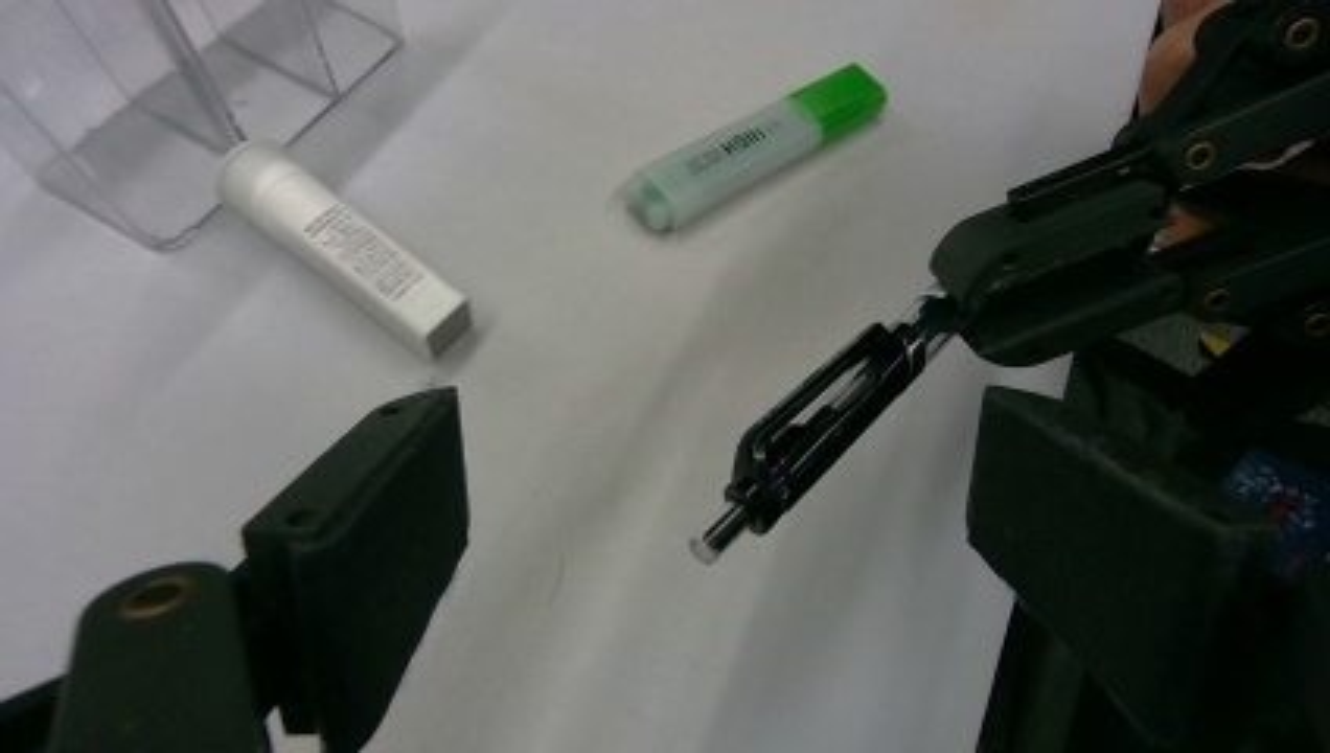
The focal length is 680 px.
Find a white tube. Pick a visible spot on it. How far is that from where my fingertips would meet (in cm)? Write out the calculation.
Where the fingertips would meet: pixel (722, 422), depth ≈ 11.4 cm
White tube: pixel (280, 196), depth ≈ 21.0 cm
Forward = object depth - fingertip depth = 21.0 - 11.4 = 9.6 cm
Right of the fingertips ≈ -12.9 cm
Down from the fingertips ≈ -6.4 cm
Distance = √(forward² + right² + down²) = √(9.6² + (-12.9)² + (-6.4)²) = 17.3 cm
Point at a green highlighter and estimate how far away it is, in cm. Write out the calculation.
Pixel: (741, 152)
Edge pixels: (742, 121), (770, 173)
Apparent size = √((770 - 742)² + (173 - 121)²) = 59 px
Real size ≈ 2.3 cm
Distance = focal length × real size / apparent size = 680 × 2.3 / 59 = 26.5 cm
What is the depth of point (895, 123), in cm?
29.0
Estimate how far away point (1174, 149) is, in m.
0.124
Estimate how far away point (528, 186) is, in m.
0.252
